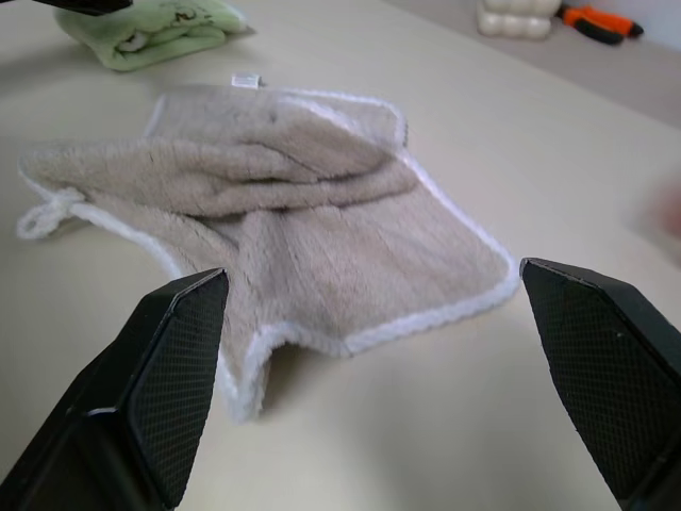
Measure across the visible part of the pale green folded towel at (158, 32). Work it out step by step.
True span: about 16.6 cm
Edges: (79, 41), (246, 23)
Span in the image = sqrt((246 - 79)^2 + (41 - 23)^2) = 168 px
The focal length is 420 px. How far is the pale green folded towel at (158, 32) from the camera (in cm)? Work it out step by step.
Depth = focal length * true span / span in the image = 420 * 16.6 / 168 = 41.5 cm
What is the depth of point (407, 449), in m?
0.171
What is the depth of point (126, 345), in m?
0.064
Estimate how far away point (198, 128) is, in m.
0.328
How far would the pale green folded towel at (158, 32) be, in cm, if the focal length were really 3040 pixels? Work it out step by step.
Depth = focal length * true span / span in the image = 3040 * 16.6 / 168 = 300.4 cm
